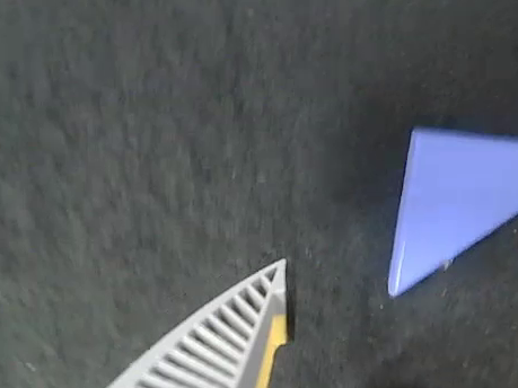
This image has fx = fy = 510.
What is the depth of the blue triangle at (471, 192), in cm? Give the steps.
Actual span ≈ 3.1 cm
Edges: (428, 128), (496, 227)
Span in the image = √((496 - 428)² + (227 - 128)²) = 120 px
Distance = focal length × actual span / span in the image = 510 × 3.1 / 120 = 13.2 cm
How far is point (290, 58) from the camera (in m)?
0.14
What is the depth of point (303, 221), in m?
0.15
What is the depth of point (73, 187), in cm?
14.8
